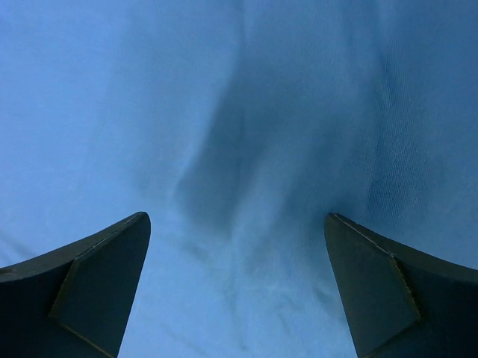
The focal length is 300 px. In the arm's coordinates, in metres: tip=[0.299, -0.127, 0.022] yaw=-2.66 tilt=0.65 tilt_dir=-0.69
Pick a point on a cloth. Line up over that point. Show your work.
Cloth: pixel (234, 119)
Spot straight below the gripper: (239, 204)
Error right in the picture ~ -0.003 m
Error up in the picture ~ 0.047 m
Picture right, in the arm's axes = (cos(yaw), sin(yaw)) = (cos(-2.66), sin(-2.66)) = (-0.886, -0.463)
Picture up, in the arm's axes = (-sin(yaw), cos(yaw)) = (0.463, -0.886)
Move = error right * picture right + error up * picture up = -0.003 * (-0.886, -0.463) + 0.047 * (0.463, -0.886) = (0.024, -0.040) m
New position = tip + move = (0.299, -0.127) + (0.024, -0.040) = (0.323, -0.167) m
Length of the move = sqrt(0.024**2 + (-0.040)**2) = 0.047 m
Lined up already (within 0.02 m)? 0.047 >= 0.02, so no
